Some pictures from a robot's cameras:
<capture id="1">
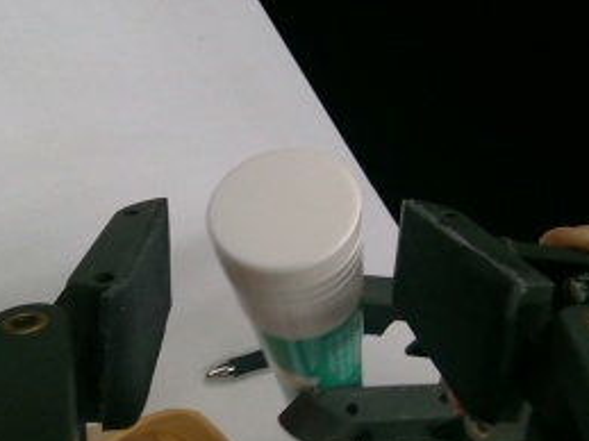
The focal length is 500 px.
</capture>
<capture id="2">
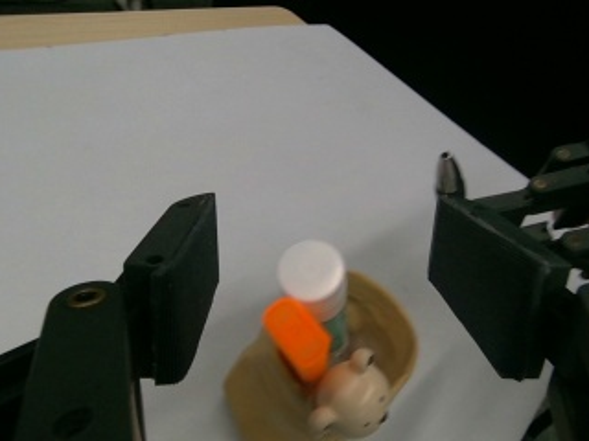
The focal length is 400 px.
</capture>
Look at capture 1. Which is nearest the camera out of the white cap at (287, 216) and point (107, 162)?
the white cap at (287, 216)
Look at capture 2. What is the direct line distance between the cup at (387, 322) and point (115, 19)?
approximately 46.3 cm
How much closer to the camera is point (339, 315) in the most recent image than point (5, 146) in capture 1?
10.3 cm
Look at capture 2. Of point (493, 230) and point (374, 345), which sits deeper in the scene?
point (374, 345)
